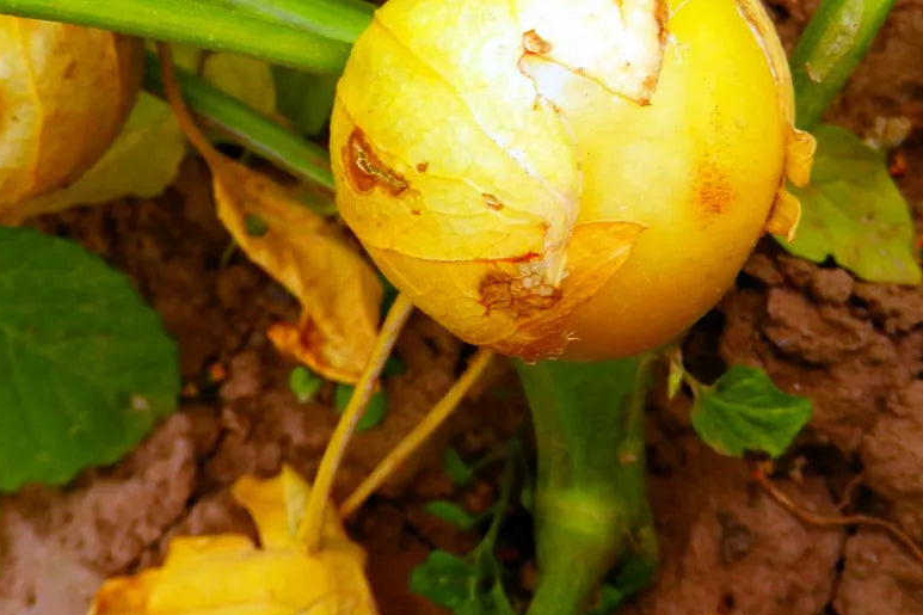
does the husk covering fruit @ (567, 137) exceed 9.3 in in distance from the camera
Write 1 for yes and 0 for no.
0
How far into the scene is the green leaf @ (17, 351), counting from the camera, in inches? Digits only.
10.8
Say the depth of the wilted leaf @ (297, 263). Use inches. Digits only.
9.9
